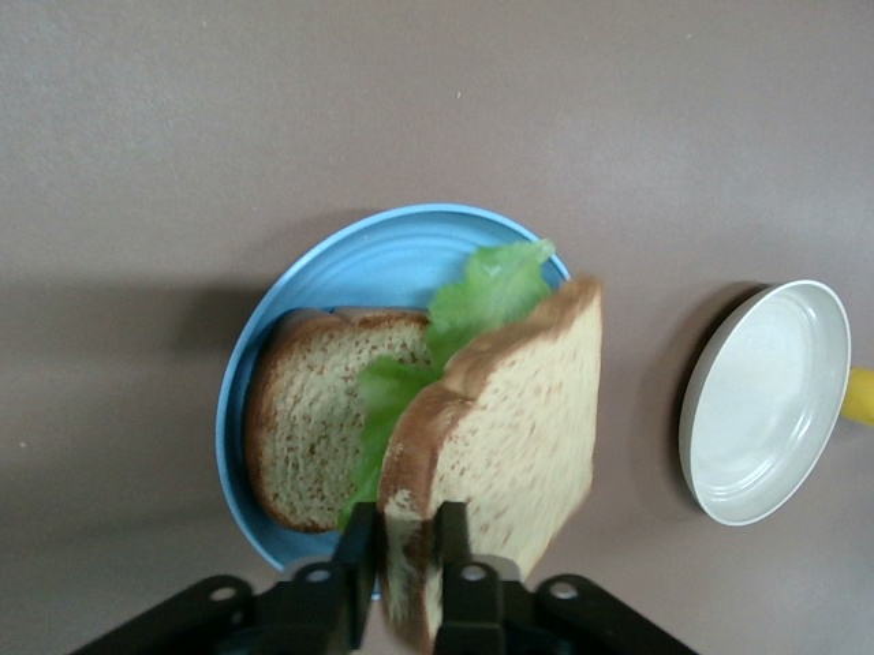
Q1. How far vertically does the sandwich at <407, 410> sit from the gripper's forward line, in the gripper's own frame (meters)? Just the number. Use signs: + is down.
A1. -0.040

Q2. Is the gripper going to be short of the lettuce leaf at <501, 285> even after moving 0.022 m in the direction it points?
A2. Yes

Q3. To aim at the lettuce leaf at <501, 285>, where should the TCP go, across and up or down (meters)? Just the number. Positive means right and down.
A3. +0.034, -0.077

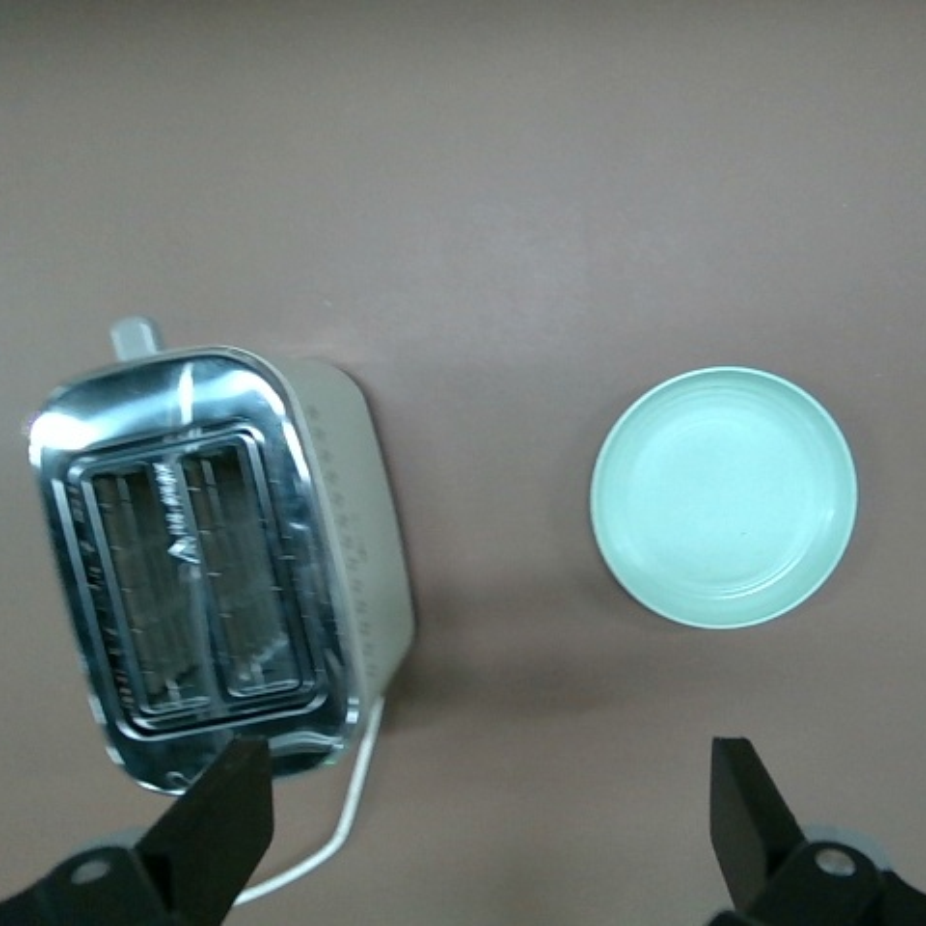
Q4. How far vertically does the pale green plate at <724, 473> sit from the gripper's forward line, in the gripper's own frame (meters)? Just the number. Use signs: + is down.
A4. -0.024

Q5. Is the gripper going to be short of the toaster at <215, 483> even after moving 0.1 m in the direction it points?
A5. Yes

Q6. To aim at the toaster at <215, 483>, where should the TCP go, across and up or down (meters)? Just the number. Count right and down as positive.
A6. -0.174, -0.033

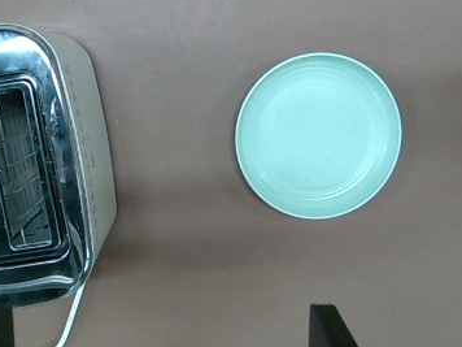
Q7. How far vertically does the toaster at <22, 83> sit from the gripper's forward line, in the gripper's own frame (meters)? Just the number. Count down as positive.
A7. -0.074

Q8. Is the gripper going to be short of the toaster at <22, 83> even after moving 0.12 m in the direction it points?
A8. Yes

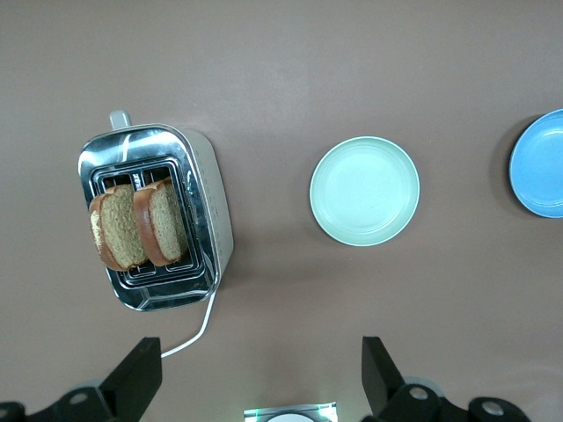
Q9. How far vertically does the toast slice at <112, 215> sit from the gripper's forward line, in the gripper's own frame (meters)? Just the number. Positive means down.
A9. -0.038

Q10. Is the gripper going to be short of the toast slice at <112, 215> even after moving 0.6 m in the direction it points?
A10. No

